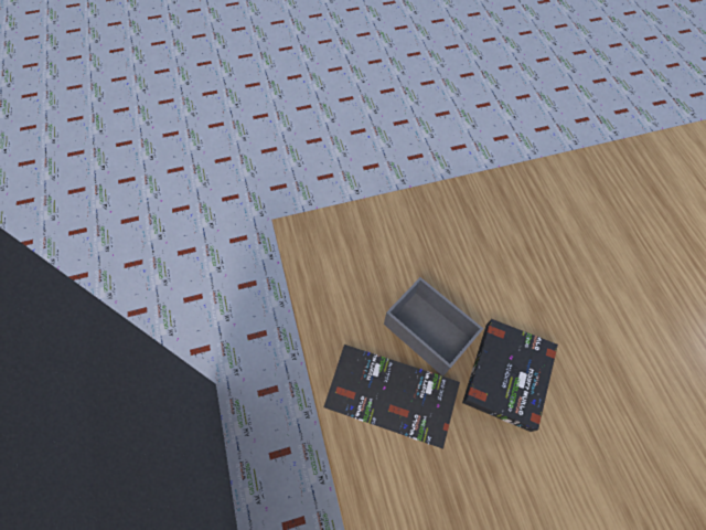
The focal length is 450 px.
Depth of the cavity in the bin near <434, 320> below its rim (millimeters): 40 millimetres
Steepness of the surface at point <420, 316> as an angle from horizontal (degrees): 0°
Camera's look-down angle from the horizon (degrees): 64°
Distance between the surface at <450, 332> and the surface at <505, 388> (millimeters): 87 millimetres
